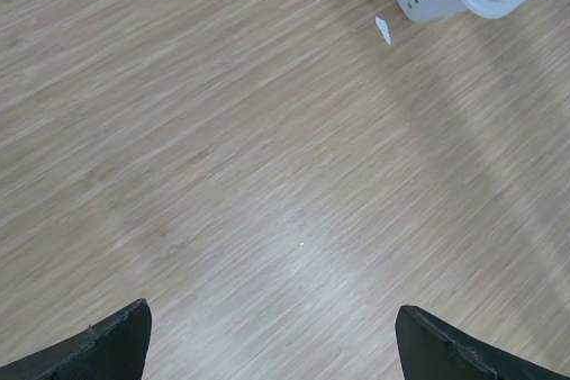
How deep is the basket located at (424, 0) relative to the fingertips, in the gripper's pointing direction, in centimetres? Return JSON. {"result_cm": 35}
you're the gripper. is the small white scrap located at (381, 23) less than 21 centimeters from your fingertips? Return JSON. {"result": false}
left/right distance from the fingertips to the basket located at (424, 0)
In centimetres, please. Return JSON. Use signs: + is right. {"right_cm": 13}
